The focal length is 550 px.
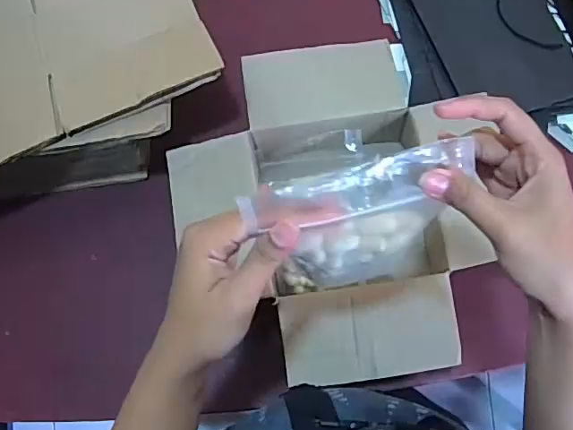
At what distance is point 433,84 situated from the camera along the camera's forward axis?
2.433 ft

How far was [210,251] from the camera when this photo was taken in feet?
1.050

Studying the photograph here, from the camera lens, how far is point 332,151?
70.2cm

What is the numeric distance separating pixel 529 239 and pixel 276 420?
317 millimetres

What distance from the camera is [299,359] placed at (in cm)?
57.2

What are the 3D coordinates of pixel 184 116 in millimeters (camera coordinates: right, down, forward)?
(-149, -145, 792)

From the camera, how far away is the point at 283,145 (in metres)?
0.693

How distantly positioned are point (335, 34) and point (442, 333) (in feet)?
1.543

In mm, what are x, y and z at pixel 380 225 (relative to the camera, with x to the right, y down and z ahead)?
(64, 7, 371)

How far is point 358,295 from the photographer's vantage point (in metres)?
0.590

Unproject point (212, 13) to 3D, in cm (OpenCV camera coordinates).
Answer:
(-11.4, -31.3, 81.2)

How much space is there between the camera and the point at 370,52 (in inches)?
26.73

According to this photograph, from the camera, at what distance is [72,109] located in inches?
24.00

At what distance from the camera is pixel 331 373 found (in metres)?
0.567
